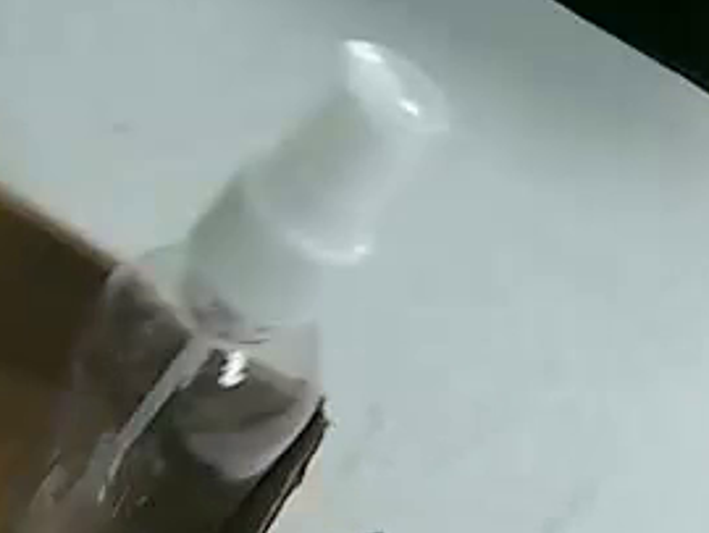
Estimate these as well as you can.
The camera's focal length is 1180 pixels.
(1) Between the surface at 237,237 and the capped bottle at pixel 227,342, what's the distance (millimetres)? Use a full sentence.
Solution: The capped bottle at pixel 227,342 lies at a distance from the surface at 237,237 of about 21 mm.
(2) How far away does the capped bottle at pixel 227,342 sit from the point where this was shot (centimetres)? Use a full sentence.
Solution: The camera sees the capped bottle at pixel 227,342 at a depth of 18.3 cm.
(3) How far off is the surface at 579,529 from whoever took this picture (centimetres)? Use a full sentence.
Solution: The surface at 579,529 sits 32.1 cm from the camera.
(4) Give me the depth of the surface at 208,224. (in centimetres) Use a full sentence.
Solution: From the viewpoint of this photo, the surface at 208,224 is 17.5 cm away.
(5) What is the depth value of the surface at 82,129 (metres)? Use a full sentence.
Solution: Relative to the camera, the surface at 82,129 sits at a depth of 0.340 m.
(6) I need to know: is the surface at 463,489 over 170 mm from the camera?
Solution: yes
